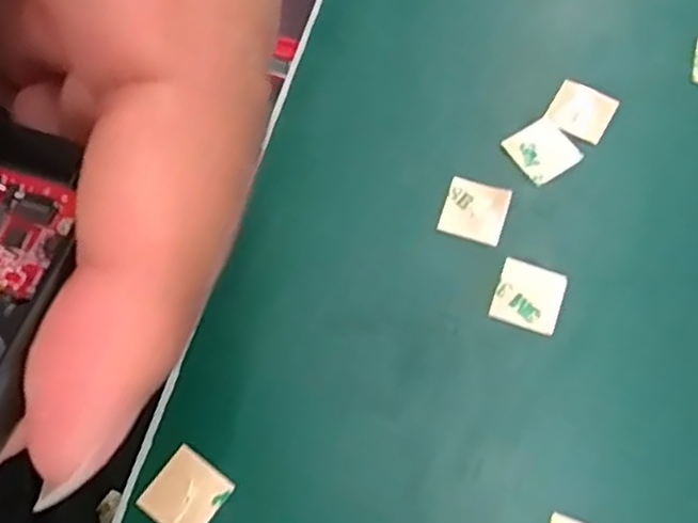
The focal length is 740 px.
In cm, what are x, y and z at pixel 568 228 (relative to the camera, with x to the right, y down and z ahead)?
(5.3, -0.8, 18.1)

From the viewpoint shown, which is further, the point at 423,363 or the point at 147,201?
the point at 423,363

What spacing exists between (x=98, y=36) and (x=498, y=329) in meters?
0.120

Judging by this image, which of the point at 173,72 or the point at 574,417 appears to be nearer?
the point at 173,72

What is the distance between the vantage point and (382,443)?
0.524 feet

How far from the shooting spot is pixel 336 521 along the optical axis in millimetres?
156

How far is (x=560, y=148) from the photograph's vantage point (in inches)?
7.46

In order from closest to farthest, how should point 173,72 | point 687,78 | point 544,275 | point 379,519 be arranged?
point 173,72 < point 379,519 < point 544,275 < point 687,78

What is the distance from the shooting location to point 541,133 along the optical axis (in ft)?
0.627

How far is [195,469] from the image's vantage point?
162 millimetres

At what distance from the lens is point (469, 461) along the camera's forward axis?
0.518 feet

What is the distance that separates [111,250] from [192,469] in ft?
0.324

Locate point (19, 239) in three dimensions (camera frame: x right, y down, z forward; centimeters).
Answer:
(-4.1, -0.3, 9.1)

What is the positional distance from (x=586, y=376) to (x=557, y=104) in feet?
0.236

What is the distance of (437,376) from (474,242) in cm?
3.5

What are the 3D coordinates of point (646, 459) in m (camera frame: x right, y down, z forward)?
(0.064, 0.043, 0.160)

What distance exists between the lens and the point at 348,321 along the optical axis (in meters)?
0.174

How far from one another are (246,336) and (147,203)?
9.9cm

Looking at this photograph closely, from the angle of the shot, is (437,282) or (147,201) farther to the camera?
(437,282)

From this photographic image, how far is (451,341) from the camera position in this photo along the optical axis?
0.170 metres

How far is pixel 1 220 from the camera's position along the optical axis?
92 mm

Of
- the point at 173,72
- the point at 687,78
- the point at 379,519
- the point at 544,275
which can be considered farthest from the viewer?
the point at 687,78
